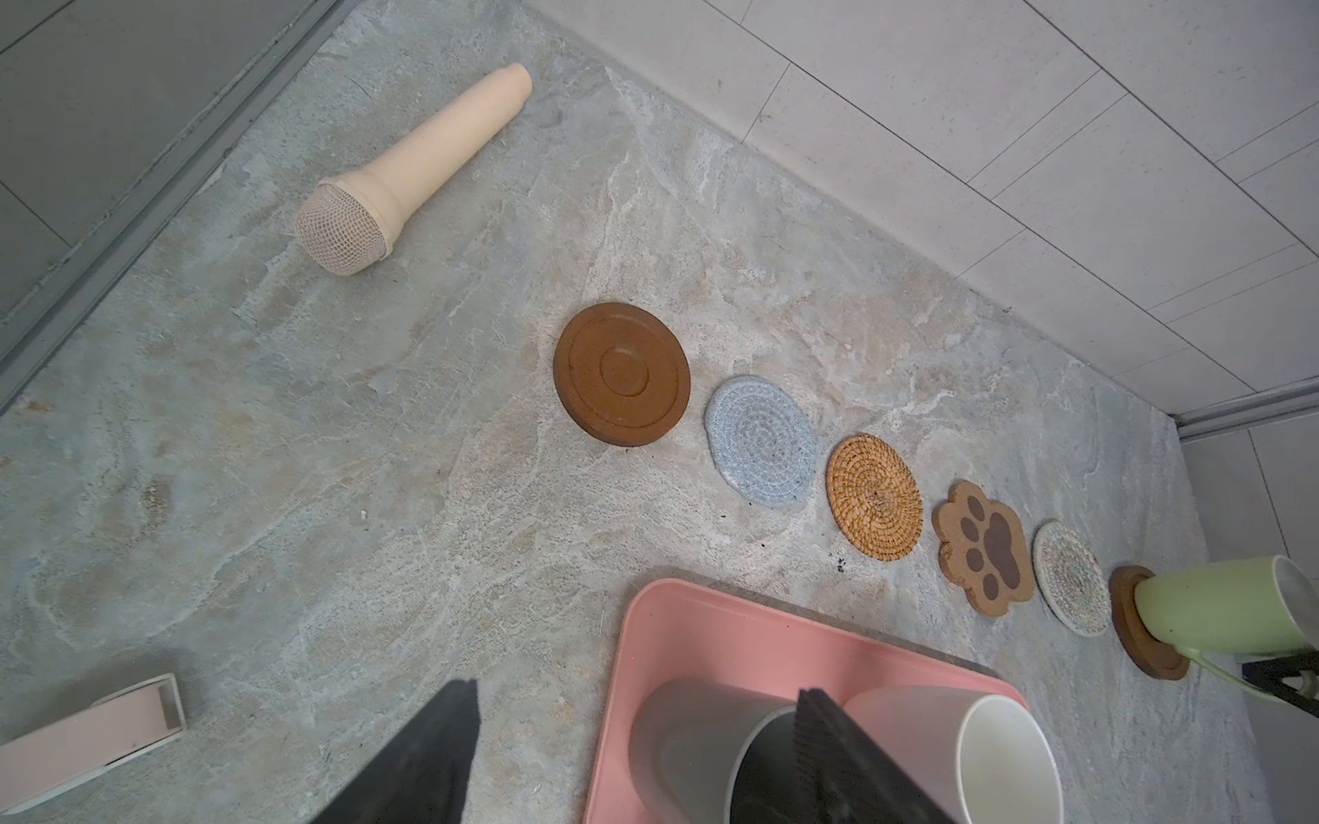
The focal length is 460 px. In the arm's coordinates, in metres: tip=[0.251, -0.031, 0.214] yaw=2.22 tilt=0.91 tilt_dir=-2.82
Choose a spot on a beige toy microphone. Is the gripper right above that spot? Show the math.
Beige toy microphone: at (359, 207)
Where the gripper would land: (511, 651)
Gap right in the image ≈ -0.117 m
Gap up in the image ≈ 0.233 m
Image right, in the arm's axes = (cos(yaw), sin(yaw)) = (cos(2.22), sin(2.22)) = (-0.605, 0.797)
Image up, in the arm's axes = (-sin(yaw), cos(yaw)) = (-0.797, -0.605)
Move = gap right × image right + gap up × image up = -0.117 × (-0.605, 0.797) + 0.233 × (-0.797, -0.605) = (-0.115, -0.234) m
New position = tip + move = (0.251, -0.031) + (-0.115, -0.234) = (0.136, -0.265) m
Distance to move = √((-0.115)² + (-0.234)²) = 0.261 m
Lined up (within 0.02 m)? 0.261 ≥ 0.02, so no
